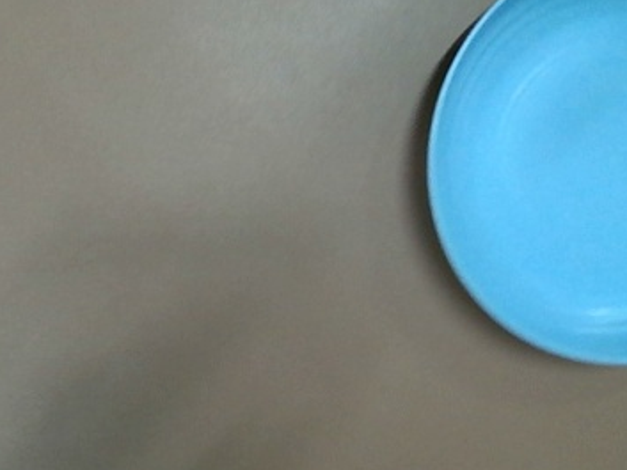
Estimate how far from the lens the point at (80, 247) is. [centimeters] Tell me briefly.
Around 32.9 cm.
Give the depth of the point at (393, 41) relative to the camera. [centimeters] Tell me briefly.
Somewhere near 33.9 cm.
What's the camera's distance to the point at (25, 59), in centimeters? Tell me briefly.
Somewhere near 31.7 cm.
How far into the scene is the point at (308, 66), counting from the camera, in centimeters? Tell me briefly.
Somewhere near 33.5 cm.
